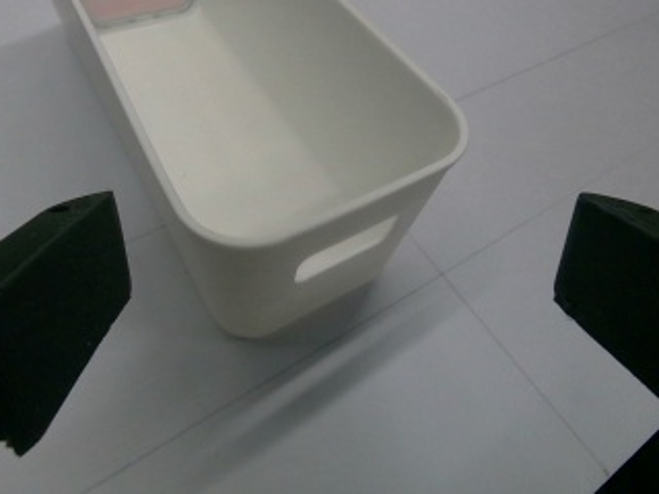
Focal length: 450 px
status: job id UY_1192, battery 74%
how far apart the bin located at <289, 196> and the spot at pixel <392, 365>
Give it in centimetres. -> The distance is about 10.1 cm.
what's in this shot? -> A wrist-camera view of a white plastic bin with a handle slot and something pinkish at its far end, on a pale surface with thin lines, between two dark gripper fingers.
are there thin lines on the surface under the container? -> Yes, there are.
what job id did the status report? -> UY_1192
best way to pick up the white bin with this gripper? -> Pinch one wall at the rim.
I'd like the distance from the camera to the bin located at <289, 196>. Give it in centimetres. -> 23.9 cm or so.
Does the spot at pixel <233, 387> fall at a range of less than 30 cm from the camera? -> yes
